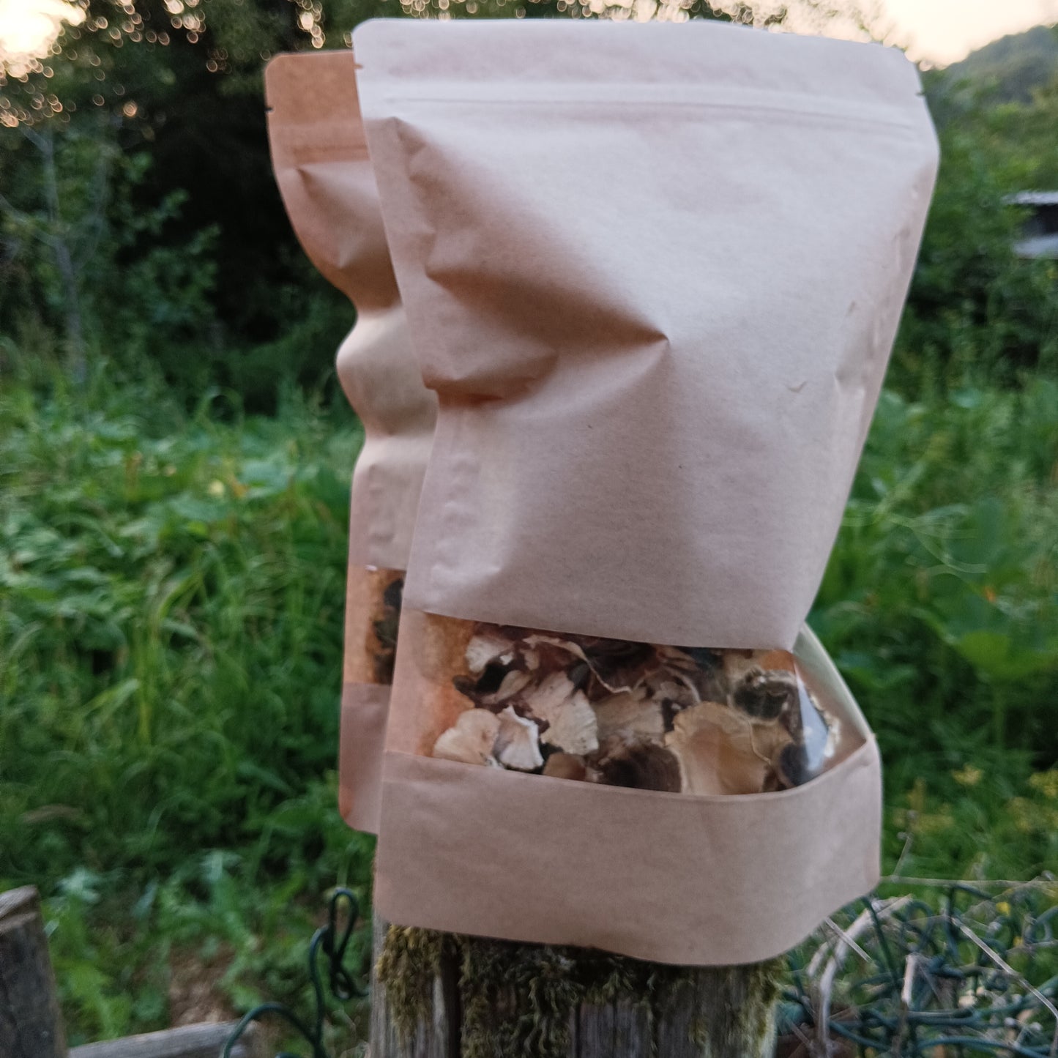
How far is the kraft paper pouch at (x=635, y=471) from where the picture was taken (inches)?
12.8 inches
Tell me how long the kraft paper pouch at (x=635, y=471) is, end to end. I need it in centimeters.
24.0 centimeters
